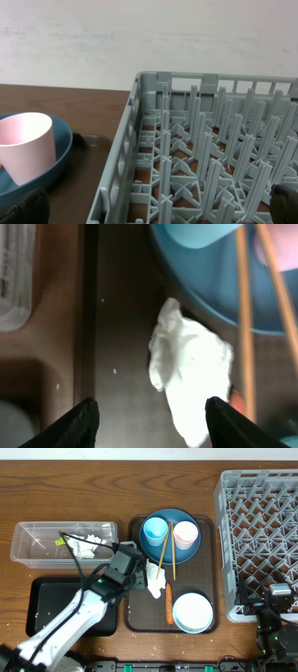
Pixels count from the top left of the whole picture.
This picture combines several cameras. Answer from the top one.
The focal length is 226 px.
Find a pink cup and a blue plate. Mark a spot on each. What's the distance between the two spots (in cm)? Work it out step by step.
Pink cup: at (22, 145), depth ≈ 25.4 cm
Blue plate: at (39, 181), depth ≈ 27.8 cm
Difference across the image ≈ 4.8 cm
Depth difference = 27.8 - 25.4 = 2.4 cm
Distance = sqrt(difference across the image^2 + depth difference^2) = sqrt(4.8^2 + 2.4^2) = 5.4 cm
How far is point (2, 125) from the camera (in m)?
0.292
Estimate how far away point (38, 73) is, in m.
0.608
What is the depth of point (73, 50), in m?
0.568
